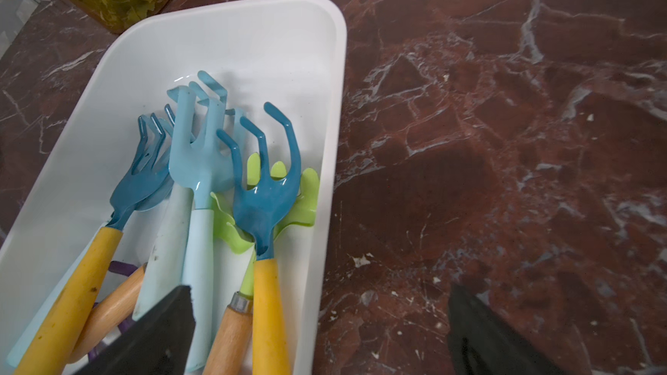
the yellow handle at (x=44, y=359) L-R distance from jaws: left by 0.181 m
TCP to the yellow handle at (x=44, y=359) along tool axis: 0.029 m
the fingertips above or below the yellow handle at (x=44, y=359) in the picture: above
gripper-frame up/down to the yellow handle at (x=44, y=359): down by 0.104 m
